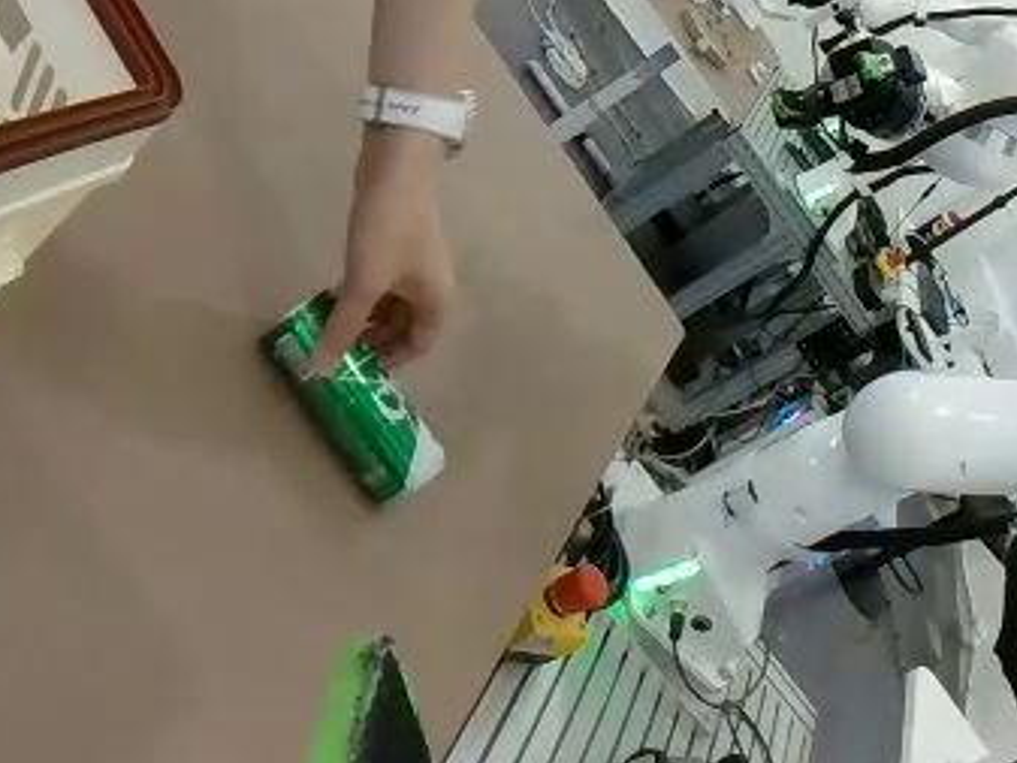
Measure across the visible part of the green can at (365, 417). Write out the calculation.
Actual size ≈ 13.2 cm
Endpoints: (290, 311), (415, 489)
Size in the image = √((415 − 290)² + (489 − 311)²) = 218 px
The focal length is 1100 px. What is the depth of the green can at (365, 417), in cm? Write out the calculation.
Distance = focal length × actual size ÷ size in the image = 1100 × 13.2 ÷ 218 = 66.6 cm
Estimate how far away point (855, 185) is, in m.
2.733
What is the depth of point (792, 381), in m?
3.015
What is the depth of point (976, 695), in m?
4.062
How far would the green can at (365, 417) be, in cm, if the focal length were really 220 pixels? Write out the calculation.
Distance = focal length × actual size ÷ size in the image = 220 × 13.2 ÷ 218 = 13.3 cm
